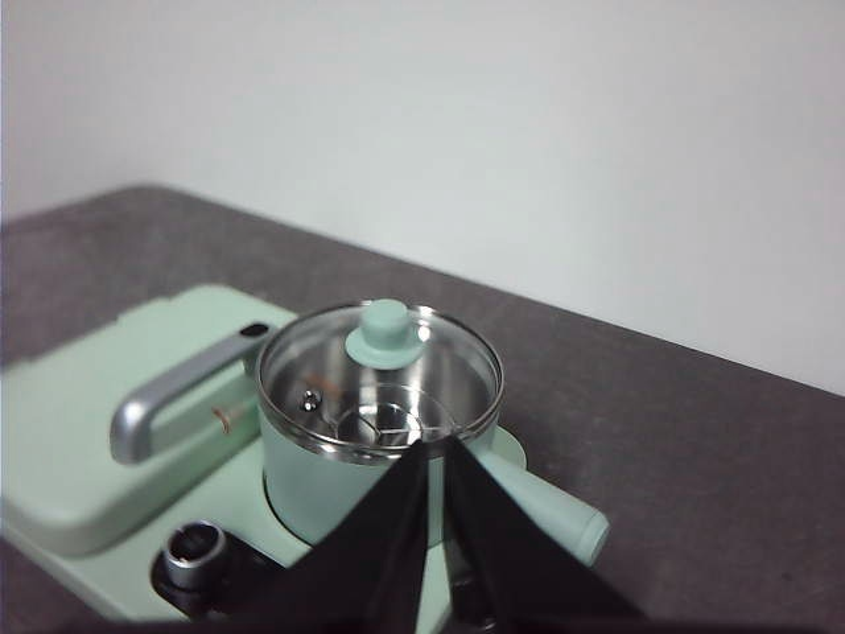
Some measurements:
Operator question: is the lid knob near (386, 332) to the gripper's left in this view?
Yes
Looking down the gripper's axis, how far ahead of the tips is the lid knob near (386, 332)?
8.9 inches
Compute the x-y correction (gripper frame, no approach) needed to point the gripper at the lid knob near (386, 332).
Left: 1.1 inches / down: 2.6 inches
